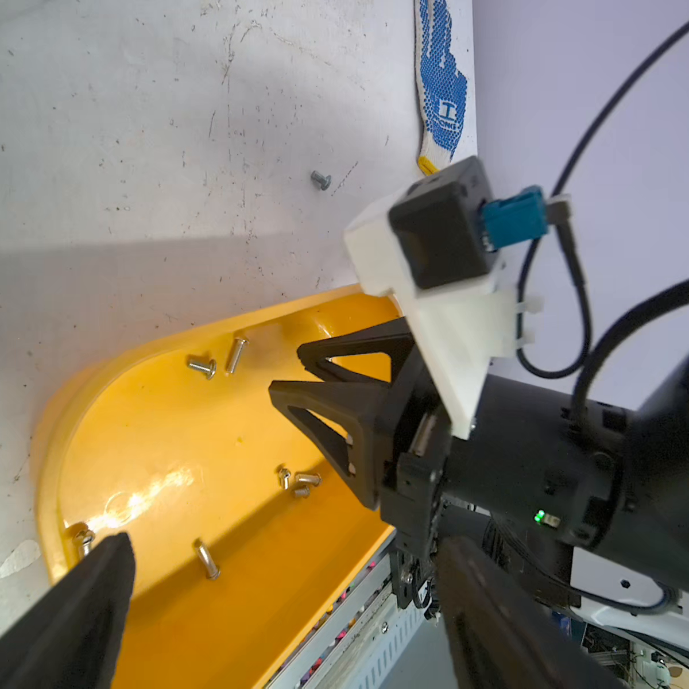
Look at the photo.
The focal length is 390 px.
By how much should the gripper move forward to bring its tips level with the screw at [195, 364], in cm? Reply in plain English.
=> Along the tool axis, the screw at [195, 364] sits beyond the tool tip by 13.5 centimeters.
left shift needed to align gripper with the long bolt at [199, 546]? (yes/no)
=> Yes
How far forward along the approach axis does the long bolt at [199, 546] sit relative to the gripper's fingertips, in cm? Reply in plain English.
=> To be level with the long bolt at [199, 546], the gripper must still advance 9.2 centimeters.
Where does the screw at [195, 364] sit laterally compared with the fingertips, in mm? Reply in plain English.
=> Lining my fingers up with the screw at [195, 364] takes a sideways move of 56 millimeters to the left.
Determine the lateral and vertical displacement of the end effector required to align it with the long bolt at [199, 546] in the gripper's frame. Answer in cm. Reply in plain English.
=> To line the gripper up with the long bolt at [199, 546] in its own frame, it should move 5.5 centimeters to the left and 12.0 centimeters down.
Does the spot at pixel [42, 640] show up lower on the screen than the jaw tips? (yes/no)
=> Yes.
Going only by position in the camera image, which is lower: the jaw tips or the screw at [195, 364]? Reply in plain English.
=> The jaw tips are lower in the camera image.
